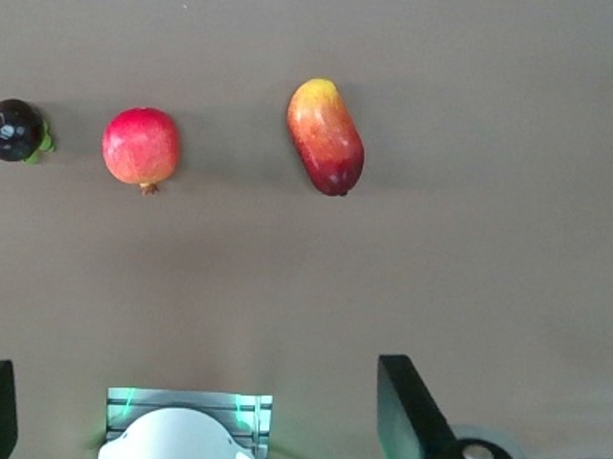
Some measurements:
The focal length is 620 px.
Operator: If the image were mistakenly rotated 180 degrees, which side of centre would the pomegranate land on, right or left?
Robot: right
Operator: If the photo were rotated 180 degrees, would the dark-red-and-yellow oval fruit near <325, 138> be to the left or right of the pomegranate?
Robot: left
